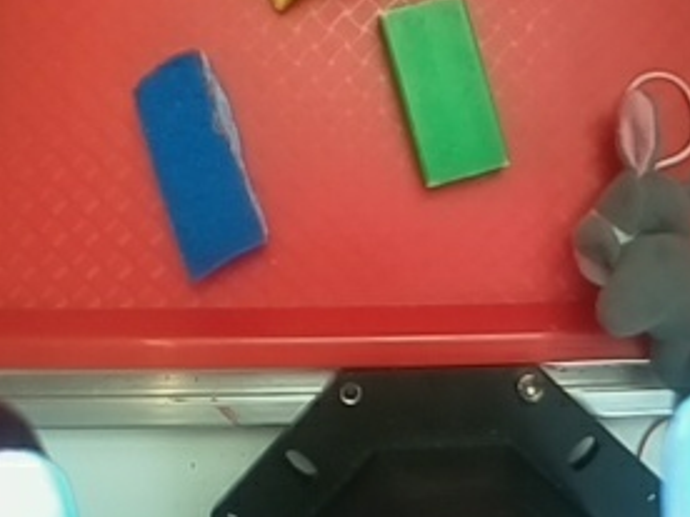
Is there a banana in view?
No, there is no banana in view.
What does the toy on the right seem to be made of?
Soft plush fabric
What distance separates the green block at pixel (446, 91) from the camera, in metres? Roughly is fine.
The depth is 0.27 m.
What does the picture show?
A red textured surface holds a blue piece, a green block and a grey plush toy with pink-lined ears, with a black gripper part at the bottom edge.
